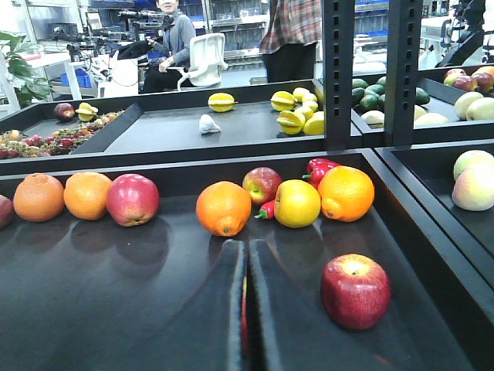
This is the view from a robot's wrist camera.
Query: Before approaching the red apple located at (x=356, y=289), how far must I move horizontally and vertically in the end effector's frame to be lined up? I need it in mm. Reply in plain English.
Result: To center the red apple located at (x=356, y=289) on the tool axis, the gripper moves 123mm right and 203mm down.
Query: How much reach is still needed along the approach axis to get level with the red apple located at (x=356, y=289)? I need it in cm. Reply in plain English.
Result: The red apple located at (x=356, y=289) lies ahead of the gripper tips, along the gripper axis, by 25cm.
